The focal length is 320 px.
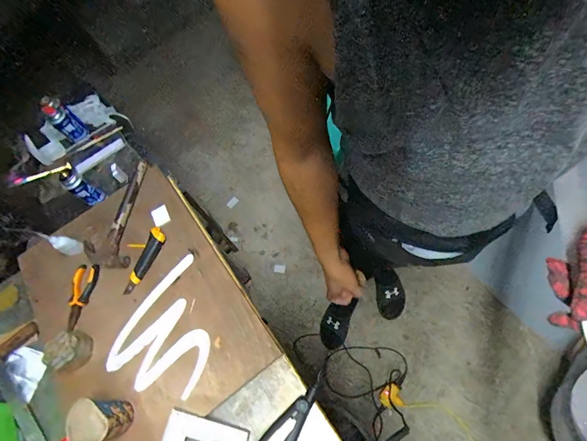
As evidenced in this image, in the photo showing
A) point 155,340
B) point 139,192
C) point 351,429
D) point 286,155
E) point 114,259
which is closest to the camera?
point 286,155

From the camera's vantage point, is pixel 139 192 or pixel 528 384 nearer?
pixel 139 192

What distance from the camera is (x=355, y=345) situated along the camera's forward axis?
1.30m

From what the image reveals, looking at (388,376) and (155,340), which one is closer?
(155,340)

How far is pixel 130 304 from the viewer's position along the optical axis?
71.9cm

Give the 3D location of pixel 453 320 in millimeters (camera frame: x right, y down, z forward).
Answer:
(627, 394, 1260)

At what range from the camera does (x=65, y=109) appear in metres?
1.17

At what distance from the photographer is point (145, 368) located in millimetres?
642

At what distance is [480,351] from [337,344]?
1.756 feet

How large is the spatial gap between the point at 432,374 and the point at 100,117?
1597mm

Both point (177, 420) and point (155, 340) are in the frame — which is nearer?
point (177, 420)

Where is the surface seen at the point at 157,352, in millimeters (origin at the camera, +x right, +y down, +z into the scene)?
(-278, 269, 654)

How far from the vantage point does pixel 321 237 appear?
0.58 m

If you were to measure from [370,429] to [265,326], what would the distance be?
77.1 cm

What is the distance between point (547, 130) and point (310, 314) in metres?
1.18

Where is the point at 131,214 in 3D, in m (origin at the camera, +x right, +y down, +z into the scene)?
(-0.410, -0.016, 0.815)

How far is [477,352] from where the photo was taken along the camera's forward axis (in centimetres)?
121.4

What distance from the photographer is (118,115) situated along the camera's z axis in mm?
1277

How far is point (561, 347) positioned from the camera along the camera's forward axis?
116.8 cm

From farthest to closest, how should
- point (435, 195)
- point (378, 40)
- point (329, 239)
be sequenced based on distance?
point (329, 239), point (435, 195), point (378, 40)

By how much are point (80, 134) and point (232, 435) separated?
115.5cm

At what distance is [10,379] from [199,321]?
0.41 m

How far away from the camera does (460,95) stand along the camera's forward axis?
257mm
